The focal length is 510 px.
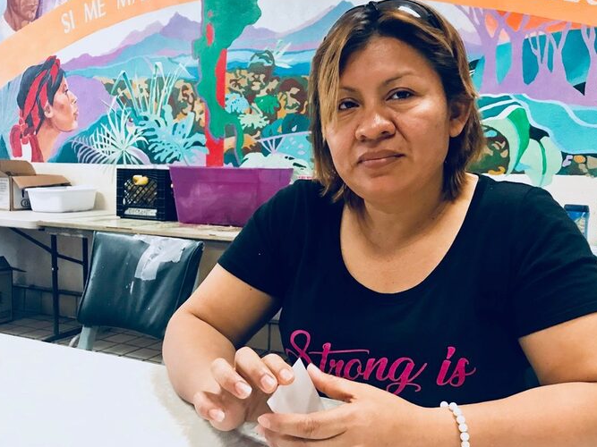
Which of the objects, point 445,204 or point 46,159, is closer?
point 445,204

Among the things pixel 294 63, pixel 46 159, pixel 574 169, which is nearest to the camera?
pixel 574 169

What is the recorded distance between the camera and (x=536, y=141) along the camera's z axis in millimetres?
2305

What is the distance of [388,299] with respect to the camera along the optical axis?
926 millimetres

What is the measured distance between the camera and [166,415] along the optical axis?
31.3 inches

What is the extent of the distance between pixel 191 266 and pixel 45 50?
3083 mm

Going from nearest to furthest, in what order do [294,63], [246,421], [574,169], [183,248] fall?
[246,421], [183,248], [574,169], [294,63]

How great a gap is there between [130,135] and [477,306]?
2970 millimetres

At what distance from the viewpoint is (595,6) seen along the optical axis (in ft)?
7.12

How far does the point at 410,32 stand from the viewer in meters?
0.90

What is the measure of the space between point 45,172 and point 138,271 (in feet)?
8.88

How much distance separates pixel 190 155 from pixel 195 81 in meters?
0.44

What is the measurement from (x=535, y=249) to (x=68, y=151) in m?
3.50

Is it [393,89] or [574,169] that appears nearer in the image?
[393,89]

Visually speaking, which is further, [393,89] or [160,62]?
[160,62]

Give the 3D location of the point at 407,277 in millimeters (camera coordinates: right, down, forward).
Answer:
(204, 101, 941)

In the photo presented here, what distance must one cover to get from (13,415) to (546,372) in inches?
32.3

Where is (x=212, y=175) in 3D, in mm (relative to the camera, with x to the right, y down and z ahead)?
(-425, -238, 2555)

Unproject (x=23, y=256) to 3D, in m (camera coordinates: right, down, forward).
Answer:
(-2.09, 0.25, 3.99)

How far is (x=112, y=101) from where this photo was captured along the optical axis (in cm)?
346

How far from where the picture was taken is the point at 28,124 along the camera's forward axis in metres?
3.82

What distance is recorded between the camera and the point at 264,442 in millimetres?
718

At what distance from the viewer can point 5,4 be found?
12.9 feet
